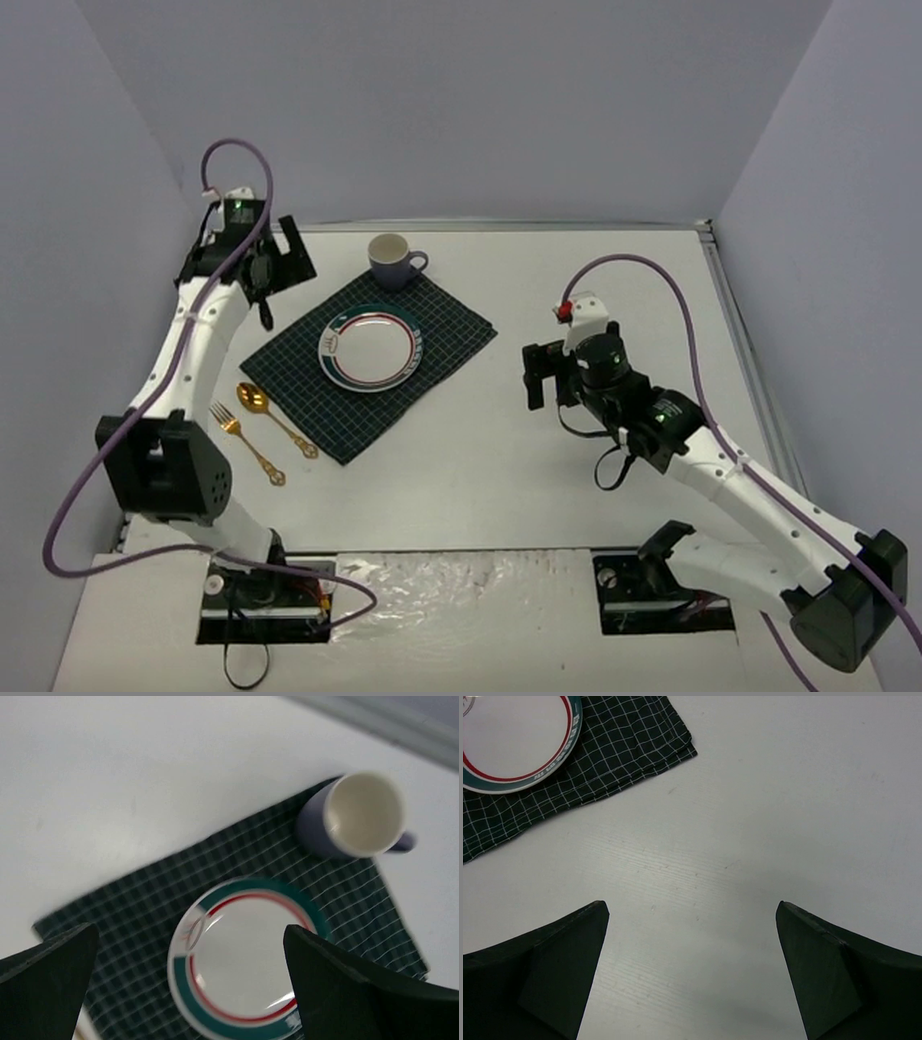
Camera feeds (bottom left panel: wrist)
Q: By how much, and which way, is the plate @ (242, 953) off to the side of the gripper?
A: Estimate: 5.3 centimeters right.
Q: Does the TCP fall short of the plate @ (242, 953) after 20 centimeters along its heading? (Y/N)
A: N.
